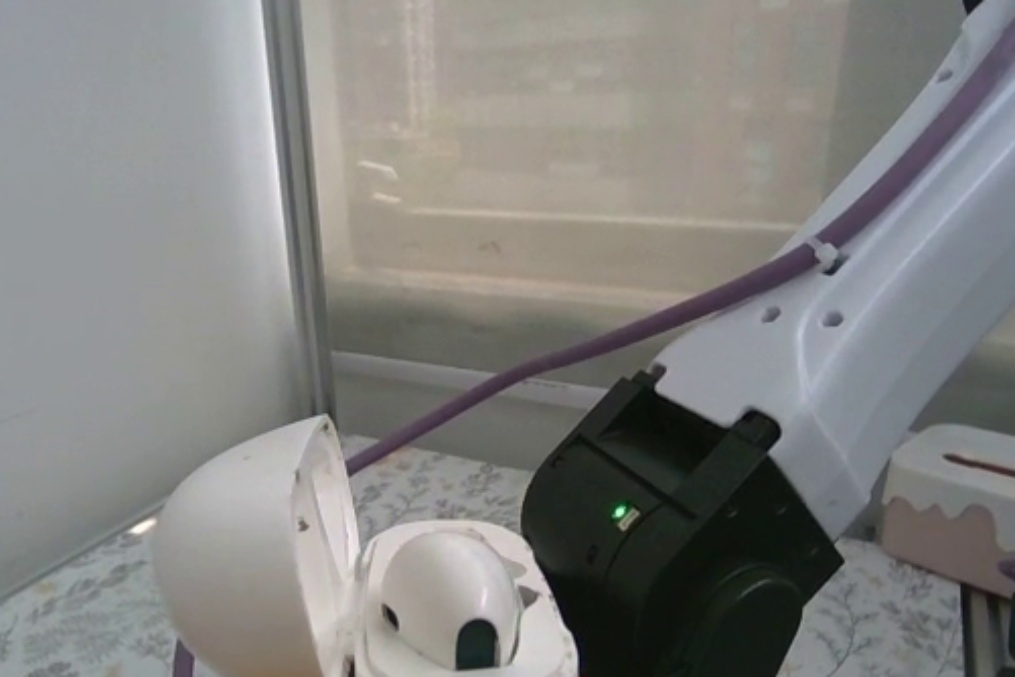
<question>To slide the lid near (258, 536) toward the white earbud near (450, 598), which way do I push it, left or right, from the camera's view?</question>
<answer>right</answer>
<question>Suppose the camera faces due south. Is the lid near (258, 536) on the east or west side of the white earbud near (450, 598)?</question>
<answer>east</answer>
